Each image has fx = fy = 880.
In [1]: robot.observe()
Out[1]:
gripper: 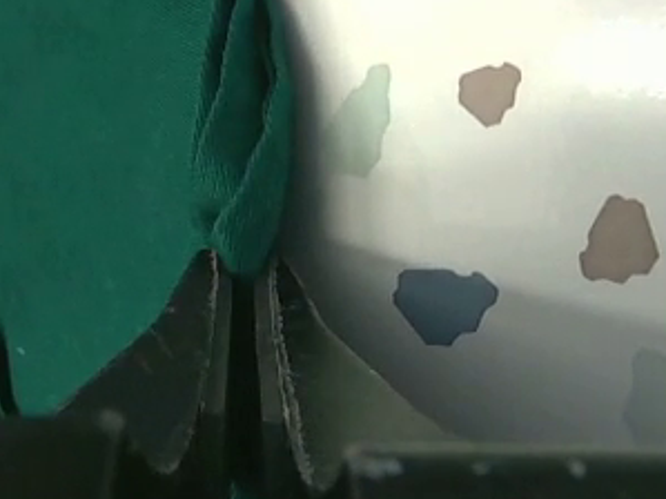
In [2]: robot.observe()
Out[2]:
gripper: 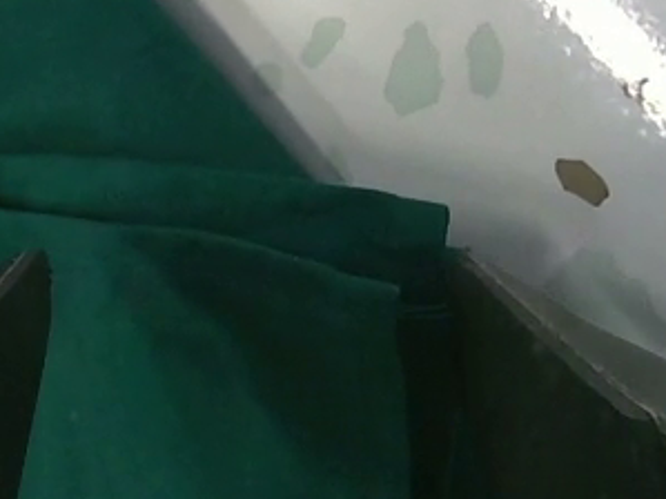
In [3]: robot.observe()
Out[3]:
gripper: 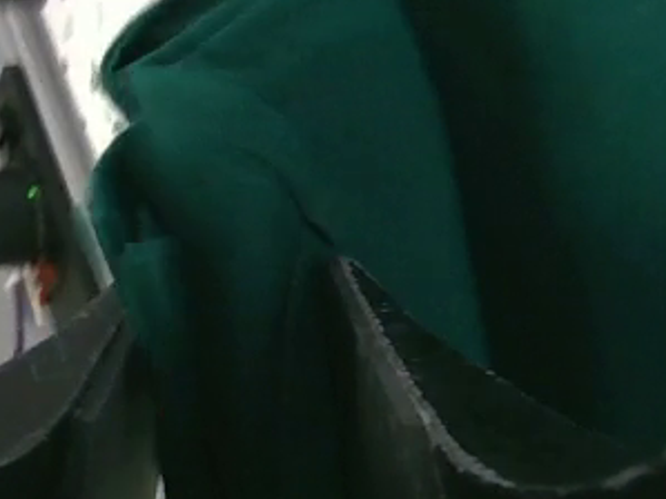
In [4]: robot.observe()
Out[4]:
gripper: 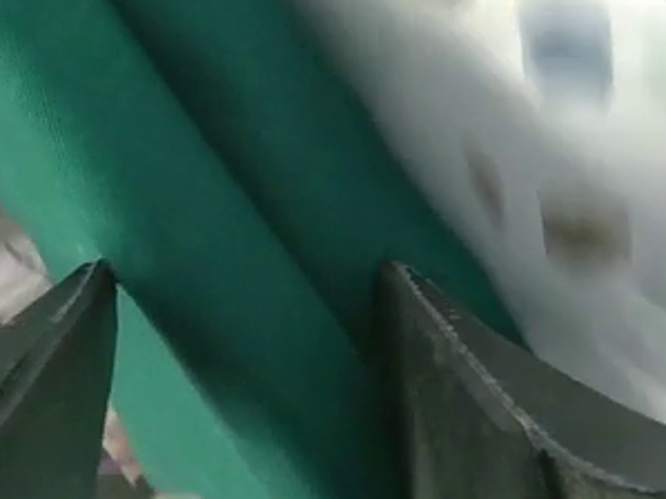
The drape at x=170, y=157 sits 5.4 inches from the camera.
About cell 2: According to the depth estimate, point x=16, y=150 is 7.9 inches from the camera.
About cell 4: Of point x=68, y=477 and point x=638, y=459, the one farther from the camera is point x=68, y=477.
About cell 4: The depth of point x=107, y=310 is 5.5 inches.
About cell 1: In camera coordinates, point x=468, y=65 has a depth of 4.4 inches.
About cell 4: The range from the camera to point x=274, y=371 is 5.5 inches.
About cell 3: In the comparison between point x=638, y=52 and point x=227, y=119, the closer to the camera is point x=227, y=119.
